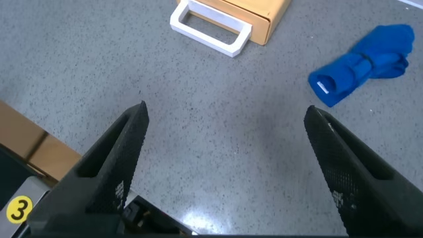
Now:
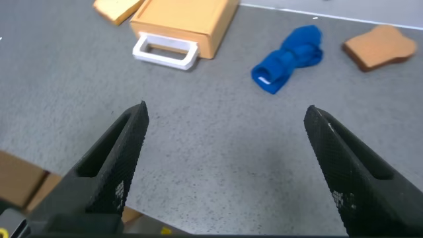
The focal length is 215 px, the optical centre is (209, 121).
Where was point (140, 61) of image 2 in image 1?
[176, 32]
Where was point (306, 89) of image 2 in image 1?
[370, 108]
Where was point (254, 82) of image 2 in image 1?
[309, 87]
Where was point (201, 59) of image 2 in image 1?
[250, 43]
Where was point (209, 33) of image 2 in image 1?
[272, 17]
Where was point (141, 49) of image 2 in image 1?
[180, 19]
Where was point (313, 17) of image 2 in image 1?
[406, 7]
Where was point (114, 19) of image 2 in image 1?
out of view
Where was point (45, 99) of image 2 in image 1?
[65, 60]
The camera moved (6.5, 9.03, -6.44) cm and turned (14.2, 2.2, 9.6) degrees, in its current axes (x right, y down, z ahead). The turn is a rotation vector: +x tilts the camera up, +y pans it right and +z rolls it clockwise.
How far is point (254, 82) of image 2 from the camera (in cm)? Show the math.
In image 1: (309, 87)
Lens distortion: small
Without the rotation = (309, 87) rotated by (-14.2, -2.2, -9.6) degrees = (295, 125)
Shift in y = 125 − 82 = 43 px
Pixels from centre = 125 − 121 = 4 px
Depth = (focal length × move down − pixels from centre × move ahead) / shift = (215 × 9.03 − 4 × (-6.44)) / 43 = (1941.45 − (-25.76)) / 43 = 1967.21 / 43 = 45.7 cm
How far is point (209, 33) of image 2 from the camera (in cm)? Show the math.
In image 1: (272, 17)
Lens distortion: small
Without the rotation = (272, 17) rotated by (-14.2, -2.2, -9.6) degrees = (246, 70)
Shift in x = 246 − 209 = 37 px
Pixels from centre = 246 − 209 = 37 px
Depth = (focal length × move right − pixels from centre × move ahead) / shift = (215 × 6.5 − 37 × (-6.44)) / 37 = (1397.5 − (-238.28)) / 37 = 1635.78 / 37 = 44.2 cm
